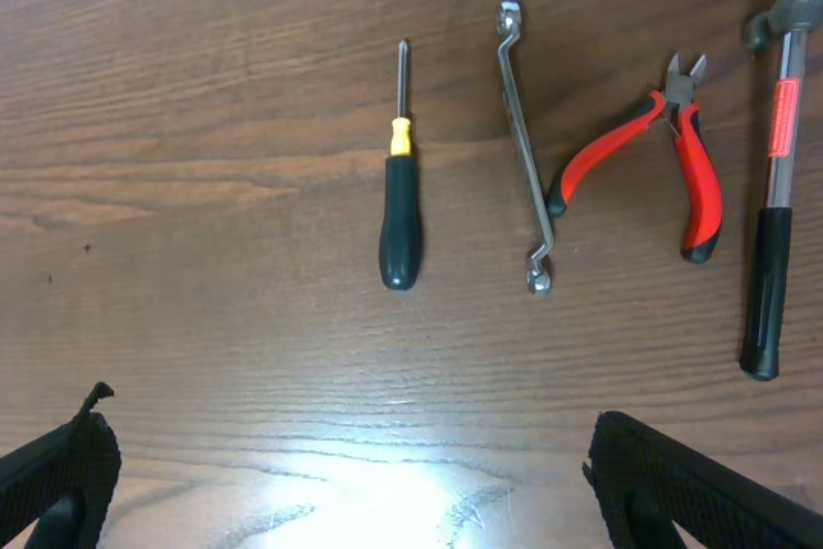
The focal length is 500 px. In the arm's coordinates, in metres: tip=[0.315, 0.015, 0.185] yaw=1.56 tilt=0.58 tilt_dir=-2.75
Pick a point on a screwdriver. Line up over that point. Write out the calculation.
Screwdriver: pixel (403, 214)
Where the gripper would land: (435, 365)
Error right in the image ≈ -0.016 m
Error up in the image ≈ 0.085 m
Image right, in the arm's axes = (cos(yaw), sin(yaw)) = (cos(1.56), sin(1.56)) = (0.011, 1.000)
Image up, in the arm's axes = (-sin(yaw), cos(yaw)) = (-1.000, 0.011)
Move = error right × image right + error up × image up = -0.016 × (0.011, 1.000) + 0.085 × (-1.000, 0.011) = (-0.085, -0.015) m
Target = tip + move = (0.315, 0.015) + (-0.085, -0.015) = (0.230, 0.000) m
Distance to move = √((-0.085)² + (-0.015)²) = 0.086 m
Already lined up (within 0.02 m)? 0.086 ≥ 0.02, so no
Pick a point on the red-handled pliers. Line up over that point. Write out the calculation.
Red-handled pliers: pixel (674, 105)
Where the gripper would land: (435, 365)
Error right in the image ≈ 0.125 m
Error up in the image ≈ 0.136 m
Image right, in the arm's axes = (cos(yaw), sin(yaw)) = (cos(1.56), sin(1.56)) = (0.011, 1.000)
Image up, in the arm's axes = (-sin(yaw), cos(yaw)) = (-1.000, 0.011)
Move = error right × image right + error up × image up = 0.125 × (0.011, 1.000) + 0.136 × (-1.000, 0.011) = (-0.135, 0.126) m
Target = tip + move = (0.315, 0.015) + (-0.135, 0.126) = (0.180, 0.141) m
Distance to move = √((-0.135)² + 0.126²) = 0.185 m
Already lined up (within 0.02 m)? 0.185 ≥ 0.02, so no
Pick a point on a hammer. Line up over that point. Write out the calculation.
Hammer: pixel (771, 252)
Where the gripper would land: (435, 365)
Error right in the image ≈ 0.159 m
Error up in the image ≈ 0.059 m
Image right, in the arm's axes = (cos(yaw), sin(yaw)) = (cos(1.56), sin(1.56)) = (0.011, 1.000)
Image up, in the arm's axes = (-sin(yaw), cos(yaw)) = (-1.000, 0.011)
Move = error right × image right + error up × image up = 0.159 × (0.011, 1.000) + 0.059 × (-1.000, 0.011) = (-0.057, 0.160) m
Target = tip + move = (0.315, 0.015) + (-0.057, 0.160) = (0.258, 0.175) m
Distance to move = √((-0.057)² + 0.160²) = 0.170 m
Already lined up (within 0.02 m)? 0.170 ≥ 0.02, so no
